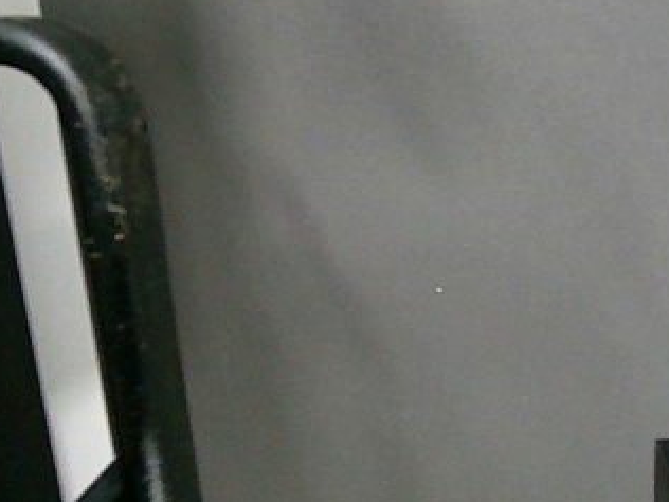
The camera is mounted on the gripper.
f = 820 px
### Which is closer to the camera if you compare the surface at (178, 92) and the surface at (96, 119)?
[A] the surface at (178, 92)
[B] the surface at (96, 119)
B

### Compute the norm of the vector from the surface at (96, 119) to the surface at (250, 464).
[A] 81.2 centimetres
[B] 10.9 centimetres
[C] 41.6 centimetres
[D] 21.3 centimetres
D

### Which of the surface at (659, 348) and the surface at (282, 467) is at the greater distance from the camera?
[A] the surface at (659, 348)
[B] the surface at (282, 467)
B

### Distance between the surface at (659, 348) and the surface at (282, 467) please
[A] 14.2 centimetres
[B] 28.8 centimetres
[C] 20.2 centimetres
A

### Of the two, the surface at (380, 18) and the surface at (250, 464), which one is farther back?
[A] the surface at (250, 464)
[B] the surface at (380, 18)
A

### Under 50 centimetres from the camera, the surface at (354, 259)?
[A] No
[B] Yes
B

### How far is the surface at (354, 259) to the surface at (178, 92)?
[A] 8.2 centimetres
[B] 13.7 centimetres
A

